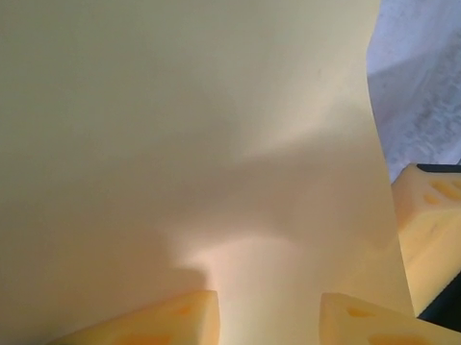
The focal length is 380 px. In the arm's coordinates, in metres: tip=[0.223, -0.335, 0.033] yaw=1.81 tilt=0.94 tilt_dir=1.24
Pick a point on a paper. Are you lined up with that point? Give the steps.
Paper: at (176, 101)
Spot straight below the gripper: (237, 280)
Gap right in the picture ≈ 0.000 m
Gap up in the picture ≈ 0.057 m
Picture right, in the arm's axes = (cos(yaw), sin(yaw)) = (cos(1.81), sin(1.81)) = (-0.237, 0.972)
Picture up, in the arm's axes = (-sin(yaw), cos(yaw)) = (-0.972, -0.237)
Move = gap right × picture right + gap up × picture up = 0.000 × (-0.237, 0.972) + 0.057 × (-0.972, -0.237) = (-0.055, -0.014) m
New position = tip + move = (0.223, -0.335) + (-0.055, -0.014) = (0.168, -0.349) m
Distance to move = √((-0.055)² + (-0.014)²) = 0.057 m
Lined up (within 0.02 m)? 0.057 ≥ 0.02, so no
